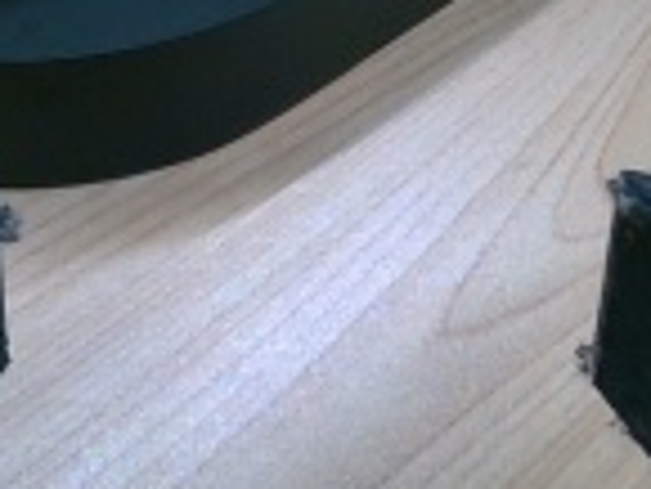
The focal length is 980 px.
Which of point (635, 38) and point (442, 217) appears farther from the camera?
point (635, 38)

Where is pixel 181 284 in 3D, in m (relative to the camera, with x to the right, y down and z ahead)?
(-0.025, 0.007, 0.164)

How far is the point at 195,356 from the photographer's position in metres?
0.16

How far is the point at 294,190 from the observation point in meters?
0.18

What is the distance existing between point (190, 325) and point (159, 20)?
0.08 m

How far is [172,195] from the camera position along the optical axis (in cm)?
17.6

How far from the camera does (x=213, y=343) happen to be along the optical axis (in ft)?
0.52

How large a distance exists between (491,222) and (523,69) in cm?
4.4

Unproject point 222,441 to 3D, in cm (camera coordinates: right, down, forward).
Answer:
(-1.6, 2.9, 14.7)

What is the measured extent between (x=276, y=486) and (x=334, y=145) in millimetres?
70

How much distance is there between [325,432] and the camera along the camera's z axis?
0.493 ft

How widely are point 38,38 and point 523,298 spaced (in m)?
0.11

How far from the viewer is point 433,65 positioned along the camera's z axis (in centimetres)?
20.5

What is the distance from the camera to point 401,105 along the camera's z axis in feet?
0.64

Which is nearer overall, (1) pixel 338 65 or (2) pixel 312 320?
(2) pixel 312 320

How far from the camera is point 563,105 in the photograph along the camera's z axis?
0.20 meters

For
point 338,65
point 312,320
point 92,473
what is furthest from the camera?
point 338,65

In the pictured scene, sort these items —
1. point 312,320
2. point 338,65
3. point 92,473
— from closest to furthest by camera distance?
point 92,473
point 312,320
point 338,65

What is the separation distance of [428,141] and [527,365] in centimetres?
5.1

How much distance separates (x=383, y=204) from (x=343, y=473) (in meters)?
0.05

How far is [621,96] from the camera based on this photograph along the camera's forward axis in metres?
0.20

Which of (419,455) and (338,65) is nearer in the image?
(419,455)

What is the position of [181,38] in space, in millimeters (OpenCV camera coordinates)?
(-24, -35, 160)
